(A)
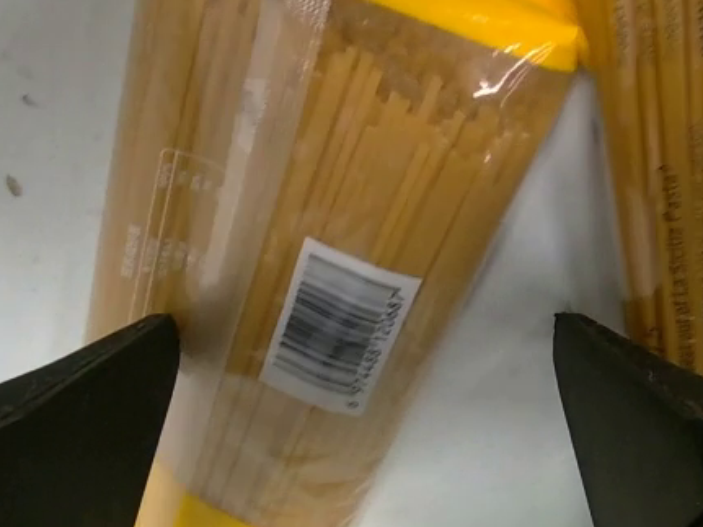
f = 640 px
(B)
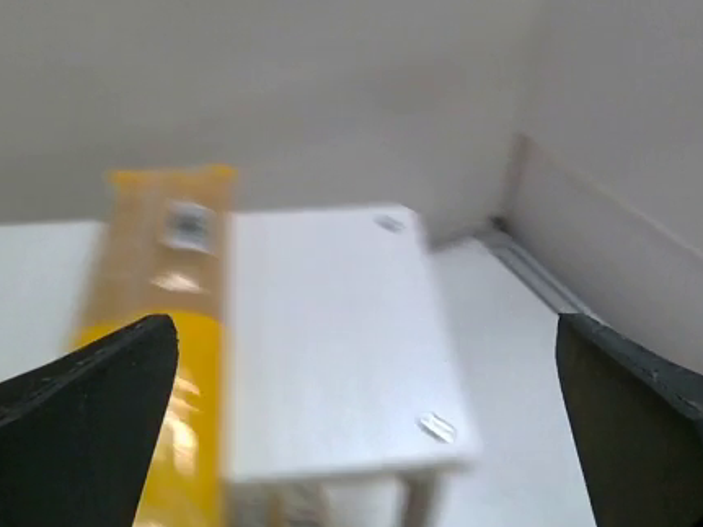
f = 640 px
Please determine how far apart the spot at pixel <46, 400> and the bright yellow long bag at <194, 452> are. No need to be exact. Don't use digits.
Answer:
twenty centimetres
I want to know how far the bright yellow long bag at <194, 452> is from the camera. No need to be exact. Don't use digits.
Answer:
twenty-nine centimetres
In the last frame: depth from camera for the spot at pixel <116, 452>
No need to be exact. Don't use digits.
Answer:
twelve centimetres
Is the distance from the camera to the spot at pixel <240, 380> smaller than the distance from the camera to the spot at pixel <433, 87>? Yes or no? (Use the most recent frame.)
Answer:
yes
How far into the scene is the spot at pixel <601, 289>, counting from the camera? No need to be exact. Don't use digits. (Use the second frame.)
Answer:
eighty-five centimetres
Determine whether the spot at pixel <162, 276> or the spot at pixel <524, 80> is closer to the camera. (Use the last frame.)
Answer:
the spot at pixel <162, 276>
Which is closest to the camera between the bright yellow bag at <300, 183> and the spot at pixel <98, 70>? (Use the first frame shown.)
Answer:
the bright yellow bag at <300, 183>
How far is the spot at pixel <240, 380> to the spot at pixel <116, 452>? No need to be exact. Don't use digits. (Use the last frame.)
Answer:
twenty-three centimetres
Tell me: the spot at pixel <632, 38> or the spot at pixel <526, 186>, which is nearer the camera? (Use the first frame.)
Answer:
the spot at pixel <632, 38>
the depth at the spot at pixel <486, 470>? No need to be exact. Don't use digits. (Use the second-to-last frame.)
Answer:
seventeen centimetres
